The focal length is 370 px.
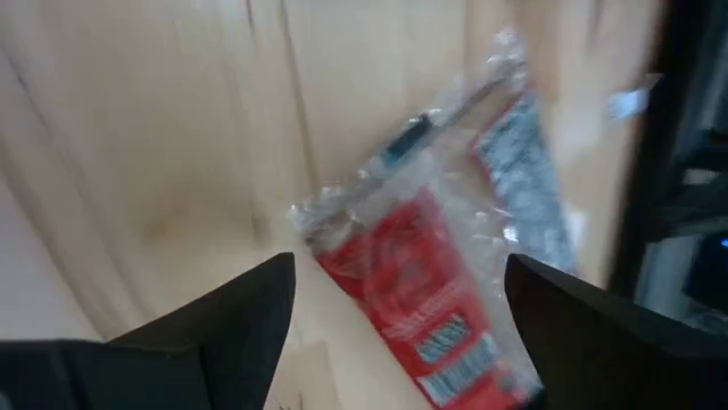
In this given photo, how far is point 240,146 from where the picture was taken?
0.341 feet

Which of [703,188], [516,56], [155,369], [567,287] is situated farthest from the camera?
[703,188]

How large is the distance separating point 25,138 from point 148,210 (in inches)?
1.16

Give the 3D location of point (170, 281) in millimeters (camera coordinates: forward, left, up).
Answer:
(108, 58, -22)

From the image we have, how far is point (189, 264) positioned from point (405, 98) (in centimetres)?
8.6

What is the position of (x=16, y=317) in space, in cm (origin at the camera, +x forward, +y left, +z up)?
(9.4, 9.0, -2.8)

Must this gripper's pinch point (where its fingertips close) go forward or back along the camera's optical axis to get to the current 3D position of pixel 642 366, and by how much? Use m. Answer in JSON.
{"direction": "back", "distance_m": 0.049}

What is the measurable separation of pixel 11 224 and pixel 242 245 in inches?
2.13

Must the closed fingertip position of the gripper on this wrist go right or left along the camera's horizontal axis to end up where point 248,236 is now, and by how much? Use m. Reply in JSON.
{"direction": "left", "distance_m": 0.047}

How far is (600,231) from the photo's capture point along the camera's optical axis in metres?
0.224

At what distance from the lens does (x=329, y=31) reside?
0.342 ft

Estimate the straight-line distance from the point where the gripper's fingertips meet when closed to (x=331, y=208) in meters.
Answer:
0.032

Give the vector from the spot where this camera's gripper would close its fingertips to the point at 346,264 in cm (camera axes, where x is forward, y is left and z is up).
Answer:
(2.0, 1.7, -0.2)

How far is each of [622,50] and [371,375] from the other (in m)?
0.188

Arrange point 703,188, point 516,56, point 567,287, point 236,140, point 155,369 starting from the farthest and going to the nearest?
point 703,188, point 516,56, point 236,140, point 567,287, point 155,369

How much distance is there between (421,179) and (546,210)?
79 millimetres

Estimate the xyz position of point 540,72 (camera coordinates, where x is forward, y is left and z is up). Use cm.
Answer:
(14.9, -7.1, 5.5)

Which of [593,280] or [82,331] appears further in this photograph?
[593,280]

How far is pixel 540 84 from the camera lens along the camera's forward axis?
0.151 m

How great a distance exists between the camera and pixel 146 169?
95mm

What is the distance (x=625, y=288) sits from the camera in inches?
9.85

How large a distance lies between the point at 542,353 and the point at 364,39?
9.8cm

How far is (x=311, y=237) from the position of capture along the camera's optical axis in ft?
0.405

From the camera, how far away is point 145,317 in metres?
0.108

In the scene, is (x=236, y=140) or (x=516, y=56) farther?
(x=516, y=56)

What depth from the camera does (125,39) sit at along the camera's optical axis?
8.4 cm

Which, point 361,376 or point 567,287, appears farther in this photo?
point 361,376
